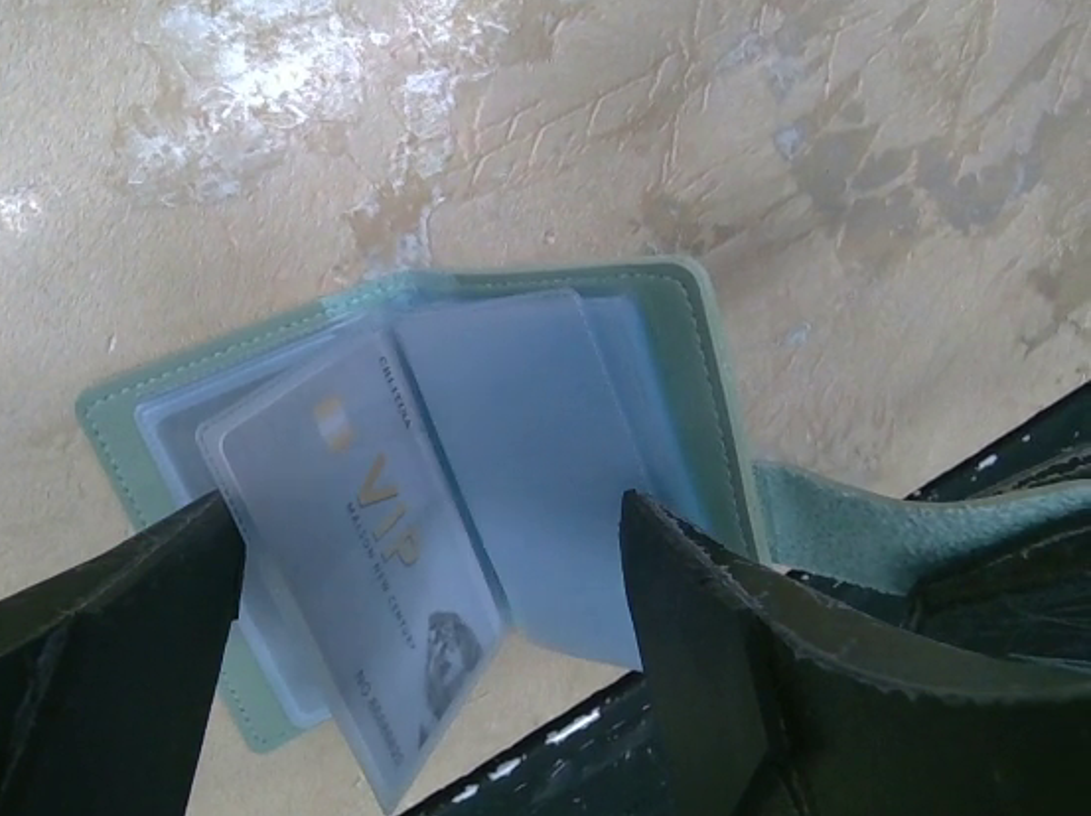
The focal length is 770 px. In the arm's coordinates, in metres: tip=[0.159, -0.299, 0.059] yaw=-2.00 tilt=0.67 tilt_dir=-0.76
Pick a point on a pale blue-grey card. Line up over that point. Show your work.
Pale blue-grey card: at (381, 533)
Going straight down, the gripper lands at: (406, 468)
Error right in the image ≈ -0.007 m
Error up in the image ≈ -0.012 m
Image right, in the arm's axes = (cos(yaw), sin(yaw)) = (cos(-2.00), sin(-2.00)) = (-0.416, -0.909)
Image up, in the arm's axes = (-sin(yaw), cos(yaw)) = (0.909, -0.416)
Move = error right × image right + error up × image up = -0.007 × (-0.416, -0.909) + (-0.012) × (0.909, -0.416) = (-0.008, 0.011) m
Goal = tip + move = (0.159, -0.299) + (-0.008, 0.011) = (0.151, -0.288) m
Distance to move = √((-0.008)² + 0.011²) = 0.014 m
Lined up to begin with (within 0.02 m)? 0.014 < 0.02, so yes
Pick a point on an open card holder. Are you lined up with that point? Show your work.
Open card holder: at (707, 375)
Going straight down, the gripper lands at: (406, 468)
Error right in the image ≈ 0.043 m
Error up in the image ≈ 0.028 m
Image right, in the arm's axes = (cos(yaw), sin(yaw)) = (cos(-2.00), sin(-2.00)) = (-0.416, -0.909)
Image up, in the arm's axes = (-sin(yaw), cos(yaw)) = (0.909, -0.416)
Move = error right × image right + error up × image up = 0.043 × (-0.416, -0.909) + 0.028 × (0.909, -0.416) = (0.008, -0.051) m
Goal = tip + move = (0.159, -0.299) + (0.008, -0.051) = (0.167, -0.350) m
Distance to move = √(0.008² + (-0.051)²) = 0.052 m
Lined up (within 0.02 m)? 0.052 ≥ 0.02, so no
